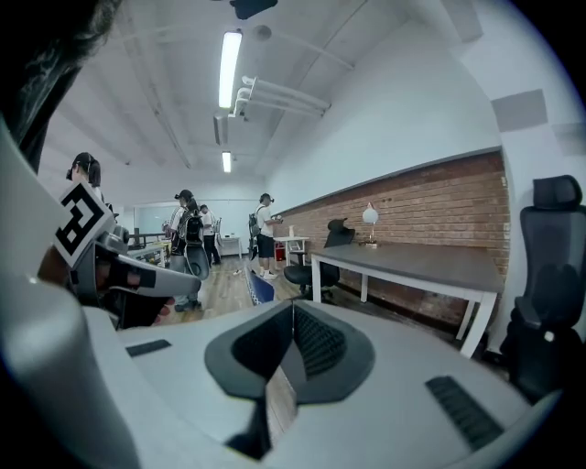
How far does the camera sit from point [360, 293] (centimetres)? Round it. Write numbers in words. one hundred fifty-six centimetres
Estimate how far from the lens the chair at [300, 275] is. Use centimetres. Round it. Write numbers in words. one hundred thirty-four centimetres
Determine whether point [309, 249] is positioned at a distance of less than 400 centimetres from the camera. yes
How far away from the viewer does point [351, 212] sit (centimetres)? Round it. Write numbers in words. one hundred seventy centimetres
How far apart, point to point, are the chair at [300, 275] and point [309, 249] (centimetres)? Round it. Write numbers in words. one hundred forty-one centimetres
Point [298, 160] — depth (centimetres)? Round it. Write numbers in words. two hundred fifty-eight centimetres
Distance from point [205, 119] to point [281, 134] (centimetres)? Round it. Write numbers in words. one hundred sixty-seven centimetres
